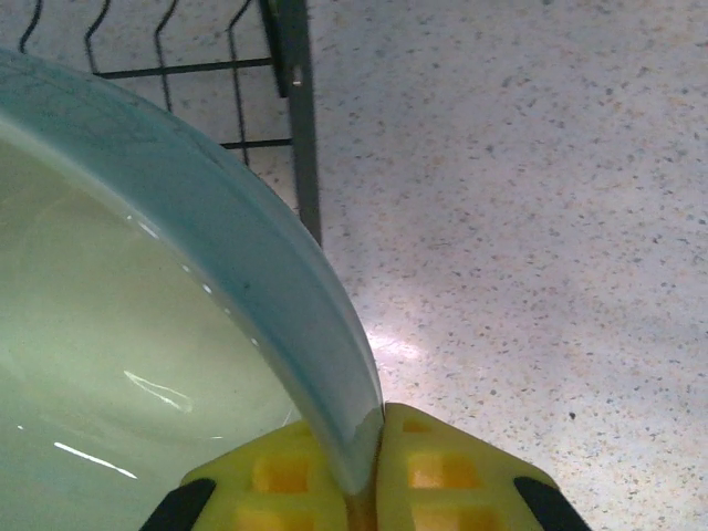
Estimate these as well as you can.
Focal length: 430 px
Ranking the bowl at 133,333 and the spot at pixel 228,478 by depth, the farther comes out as the bowl at 133,333.
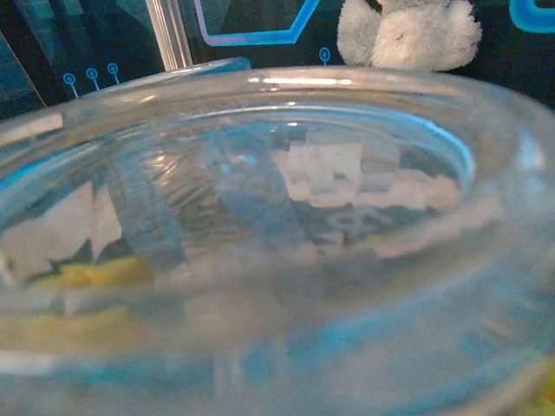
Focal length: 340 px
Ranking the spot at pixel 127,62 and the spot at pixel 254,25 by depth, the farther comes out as the spot at pixel 127,62.
